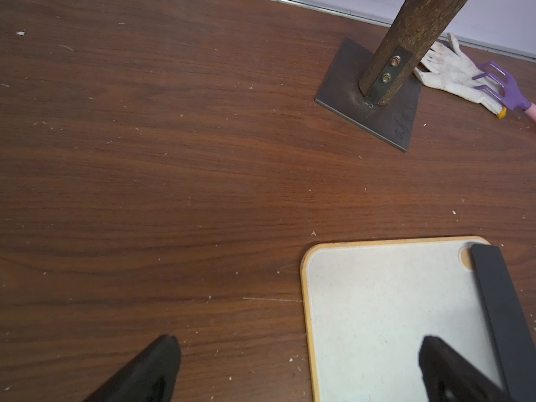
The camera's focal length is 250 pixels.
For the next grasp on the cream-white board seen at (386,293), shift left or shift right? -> Going by the photo, right.
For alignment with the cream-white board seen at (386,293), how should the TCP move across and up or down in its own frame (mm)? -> The gripper should go 91 millimeters right and 108 millimeters down.
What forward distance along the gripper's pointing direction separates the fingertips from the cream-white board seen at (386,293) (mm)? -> Around 120 millimeters forward.
